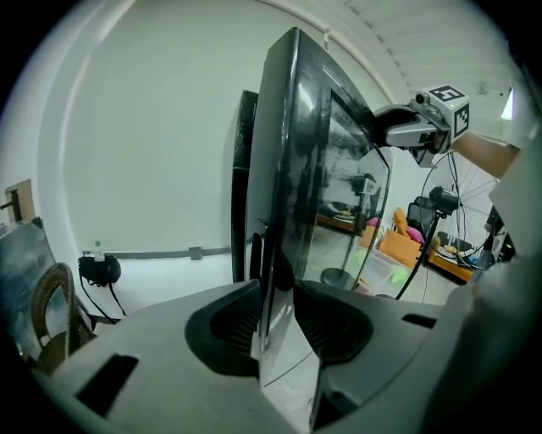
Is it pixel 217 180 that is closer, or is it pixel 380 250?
pixel 217 180

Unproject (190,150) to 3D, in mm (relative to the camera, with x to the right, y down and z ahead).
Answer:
(-430, -342, 545)

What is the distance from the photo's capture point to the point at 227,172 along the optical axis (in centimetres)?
67.1

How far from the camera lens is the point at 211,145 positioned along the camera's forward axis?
58.2 cm

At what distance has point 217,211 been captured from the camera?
2.377 feet

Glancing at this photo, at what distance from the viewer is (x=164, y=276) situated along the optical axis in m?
0.568

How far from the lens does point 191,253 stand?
0.733 metres

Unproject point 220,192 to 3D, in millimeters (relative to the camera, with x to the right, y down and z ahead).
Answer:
(-311, -138, 695)

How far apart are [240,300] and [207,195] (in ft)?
2.355

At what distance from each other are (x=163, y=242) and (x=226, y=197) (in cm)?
49.6

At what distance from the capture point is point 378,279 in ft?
3.275

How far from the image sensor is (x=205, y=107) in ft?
1.617

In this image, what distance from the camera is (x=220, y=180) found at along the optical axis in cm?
67.1

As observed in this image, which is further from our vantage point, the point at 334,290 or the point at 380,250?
the point at 380,250

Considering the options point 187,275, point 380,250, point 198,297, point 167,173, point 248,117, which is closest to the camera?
point 198,297

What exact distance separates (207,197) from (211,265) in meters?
0.429

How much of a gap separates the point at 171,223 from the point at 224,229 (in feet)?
1.068
